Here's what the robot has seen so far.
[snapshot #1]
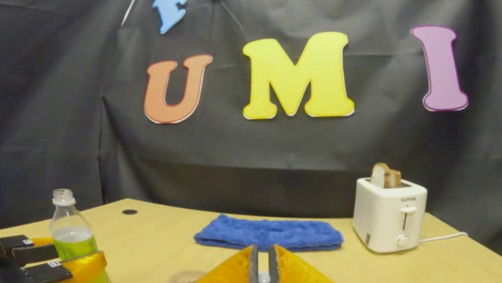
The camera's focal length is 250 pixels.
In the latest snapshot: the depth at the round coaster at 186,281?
35.6cm.
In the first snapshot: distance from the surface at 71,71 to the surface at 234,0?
80.4cm.
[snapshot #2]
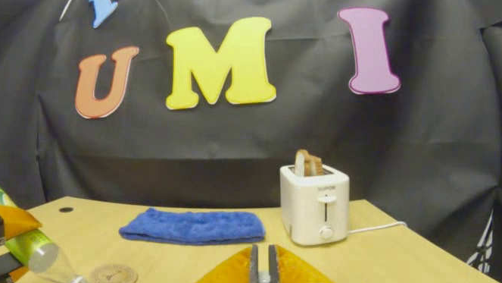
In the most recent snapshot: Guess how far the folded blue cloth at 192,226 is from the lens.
55.1cm.
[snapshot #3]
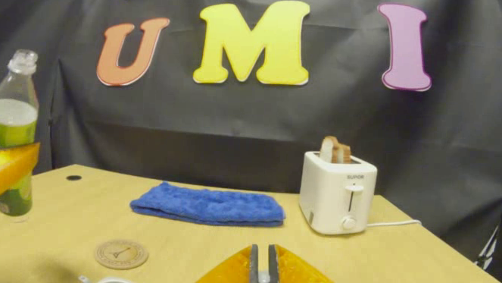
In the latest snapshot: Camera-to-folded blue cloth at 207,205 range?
54.9cm.
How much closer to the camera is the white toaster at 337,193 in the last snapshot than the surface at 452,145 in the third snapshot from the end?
10.0cm.
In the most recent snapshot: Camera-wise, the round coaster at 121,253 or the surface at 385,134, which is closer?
The round coaster at 121,253.
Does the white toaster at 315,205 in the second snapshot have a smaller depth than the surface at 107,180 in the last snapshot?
Yes.
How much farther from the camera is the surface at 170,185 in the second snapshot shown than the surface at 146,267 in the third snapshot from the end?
33.4cm.
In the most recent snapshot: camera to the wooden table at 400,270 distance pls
28.7cm.
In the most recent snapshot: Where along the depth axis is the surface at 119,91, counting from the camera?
76.0cm.
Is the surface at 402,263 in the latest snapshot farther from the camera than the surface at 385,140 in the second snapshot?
No.
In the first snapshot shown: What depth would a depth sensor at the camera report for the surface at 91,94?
90.8cm.
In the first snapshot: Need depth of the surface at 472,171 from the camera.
48.8cm.
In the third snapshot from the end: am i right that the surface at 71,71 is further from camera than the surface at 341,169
Yes.
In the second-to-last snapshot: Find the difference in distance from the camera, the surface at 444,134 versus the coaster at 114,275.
21.6cm.
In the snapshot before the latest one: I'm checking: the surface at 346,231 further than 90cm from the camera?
No.
